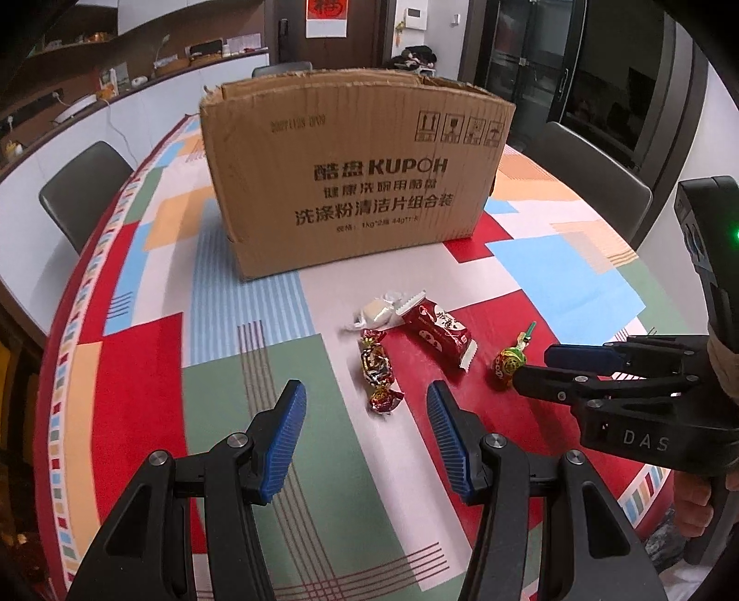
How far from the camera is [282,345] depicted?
196 millimetres

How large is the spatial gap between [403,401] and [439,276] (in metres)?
0.121

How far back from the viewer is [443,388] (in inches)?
4.32

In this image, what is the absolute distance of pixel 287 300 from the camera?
0.721 feet

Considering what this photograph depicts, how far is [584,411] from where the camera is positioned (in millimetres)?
87

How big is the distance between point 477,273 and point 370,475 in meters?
0.198

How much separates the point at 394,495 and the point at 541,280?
0.246 m

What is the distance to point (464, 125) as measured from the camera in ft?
0.551

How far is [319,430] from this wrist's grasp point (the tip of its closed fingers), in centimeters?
5.5

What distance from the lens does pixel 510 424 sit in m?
0.167

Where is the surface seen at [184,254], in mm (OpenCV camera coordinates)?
(-191, -62, 249)

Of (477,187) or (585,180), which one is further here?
(585,180)

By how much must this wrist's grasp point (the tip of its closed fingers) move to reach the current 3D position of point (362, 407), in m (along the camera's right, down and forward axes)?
(-0.002, 0.024, 0.042)

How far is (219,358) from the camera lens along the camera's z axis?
18.5 centimetres

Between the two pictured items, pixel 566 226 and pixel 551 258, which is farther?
pixel 566 226

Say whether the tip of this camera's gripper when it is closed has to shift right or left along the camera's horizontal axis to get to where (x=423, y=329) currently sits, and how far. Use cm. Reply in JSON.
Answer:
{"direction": "right", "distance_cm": 4.0}

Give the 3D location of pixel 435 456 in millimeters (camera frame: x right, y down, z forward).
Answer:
(42, 87, 155)

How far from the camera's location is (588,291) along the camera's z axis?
25.3cm

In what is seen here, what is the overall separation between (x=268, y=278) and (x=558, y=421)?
262mm

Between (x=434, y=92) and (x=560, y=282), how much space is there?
0.231 meters

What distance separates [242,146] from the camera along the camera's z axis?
0.446ft

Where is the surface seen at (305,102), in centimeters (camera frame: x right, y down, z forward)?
(-3.5, -12.2, 12.8)

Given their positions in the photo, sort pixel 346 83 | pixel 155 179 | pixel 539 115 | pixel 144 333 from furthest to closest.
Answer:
1. pixel 539 115
2. pixel 155 179
3. pixel 144 333
4. pixel 346 83

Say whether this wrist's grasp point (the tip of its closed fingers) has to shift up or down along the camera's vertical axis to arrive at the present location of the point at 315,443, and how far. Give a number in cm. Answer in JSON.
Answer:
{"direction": "down", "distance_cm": 4.2}

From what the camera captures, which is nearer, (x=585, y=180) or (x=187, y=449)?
(x=187, y=449)

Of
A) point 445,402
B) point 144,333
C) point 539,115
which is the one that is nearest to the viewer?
point 445,402

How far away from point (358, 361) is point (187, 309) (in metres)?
0.153
